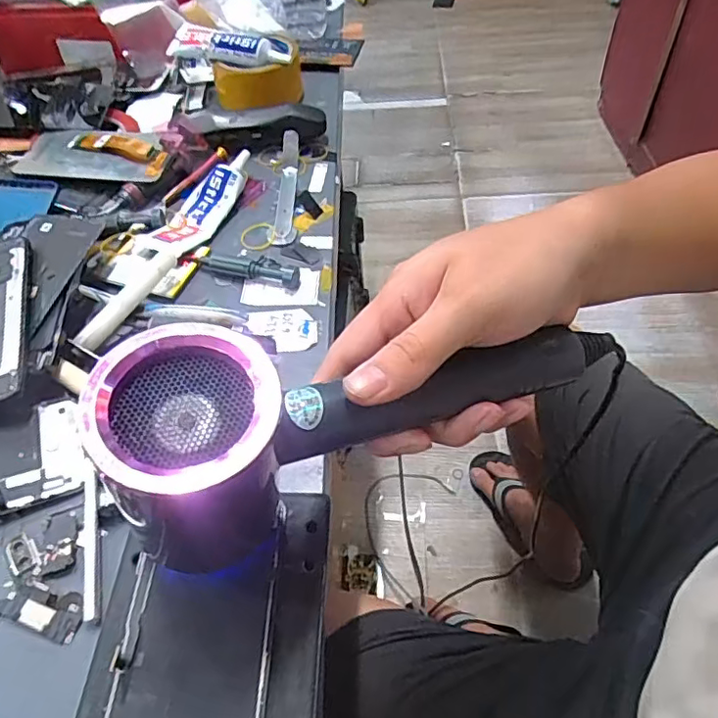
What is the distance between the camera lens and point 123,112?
597 millimetres

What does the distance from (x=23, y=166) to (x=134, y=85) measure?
5.93 inches

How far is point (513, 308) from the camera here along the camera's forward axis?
0.255m

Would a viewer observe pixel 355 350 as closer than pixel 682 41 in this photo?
Yes

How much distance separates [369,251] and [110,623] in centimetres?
132.3

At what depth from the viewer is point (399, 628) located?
532mm

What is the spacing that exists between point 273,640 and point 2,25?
72.8 cm

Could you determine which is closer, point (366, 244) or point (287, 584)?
point (287, 584)

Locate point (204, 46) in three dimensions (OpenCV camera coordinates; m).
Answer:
(-0.162, -0.326, 0.588)

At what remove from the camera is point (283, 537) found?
309 millimetres

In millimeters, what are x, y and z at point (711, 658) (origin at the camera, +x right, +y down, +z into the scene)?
(202, 171, 343)

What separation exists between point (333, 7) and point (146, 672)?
0.802 m

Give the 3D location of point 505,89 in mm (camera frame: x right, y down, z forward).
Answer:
(508, -935, 1990)

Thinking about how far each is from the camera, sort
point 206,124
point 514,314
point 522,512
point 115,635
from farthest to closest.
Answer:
point 522,512
point 206,124
point 115,635
point 514,314

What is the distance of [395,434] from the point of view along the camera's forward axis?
0.275 metres

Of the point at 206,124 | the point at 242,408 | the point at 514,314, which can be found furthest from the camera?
the point at 206,124

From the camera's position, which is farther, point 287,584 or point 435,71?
point 435,71

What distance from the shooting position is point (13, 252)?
0.425m

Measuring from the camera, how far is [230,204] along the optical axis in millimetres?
500

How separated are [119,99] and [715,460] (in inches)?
27.78

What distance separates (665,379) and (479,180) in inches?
30.95

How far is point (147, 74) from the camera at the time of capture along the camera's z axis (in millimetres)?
608

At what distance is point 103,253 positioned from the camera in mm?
483
